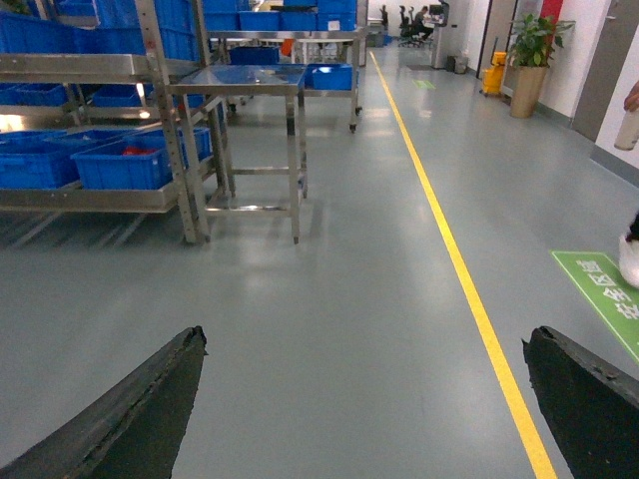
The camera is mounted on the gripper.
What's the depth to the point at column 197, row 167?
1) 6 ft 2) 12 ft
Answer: 1) 6 ft
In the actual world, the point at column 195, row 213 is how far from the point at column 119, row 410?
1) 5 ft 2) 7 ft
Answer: 2) 7 ft
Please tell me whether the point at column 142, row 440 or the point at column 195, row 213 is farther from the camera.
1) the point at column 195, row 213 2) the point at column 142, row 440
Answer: 1) the point at column 195, row 213
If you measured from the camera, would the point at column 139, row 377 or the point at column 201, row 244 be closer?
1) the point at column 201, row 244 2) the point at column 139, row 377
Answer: 2) the point at column 139, row 377
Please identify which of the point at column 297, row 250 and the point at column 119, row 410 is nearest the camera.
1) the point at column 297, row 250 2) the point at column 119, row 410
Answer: 2) the point at column 119, row 410
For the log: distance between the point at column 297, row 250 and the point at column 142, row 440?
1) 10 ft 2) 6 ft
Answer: 2) 6 ft
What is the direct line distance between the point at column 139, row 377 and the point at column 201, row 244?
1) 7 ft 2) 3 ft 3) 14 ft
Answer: 1) 7 ft
